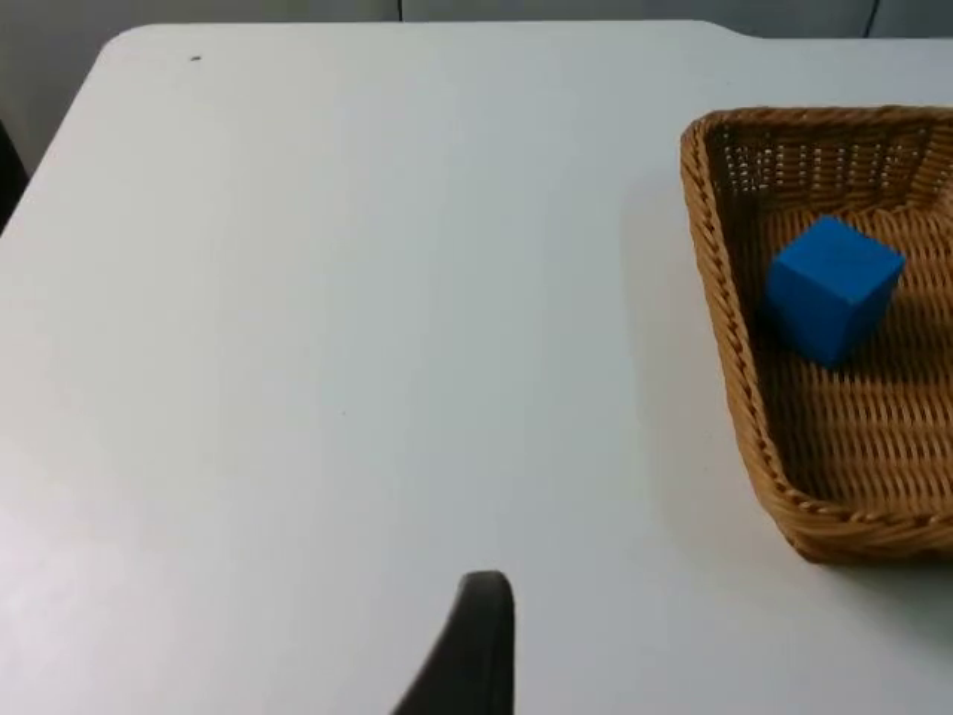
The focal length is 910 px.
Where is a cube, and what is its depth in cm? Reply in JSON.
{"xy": [834, 286], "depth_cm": 46.9}
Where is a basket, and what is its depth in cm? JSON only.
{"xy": [724, 313], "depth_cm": 46.5}
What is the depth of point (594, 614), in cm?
42.4
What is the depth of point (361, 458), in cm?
48.4
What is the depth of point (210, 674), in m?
0.41
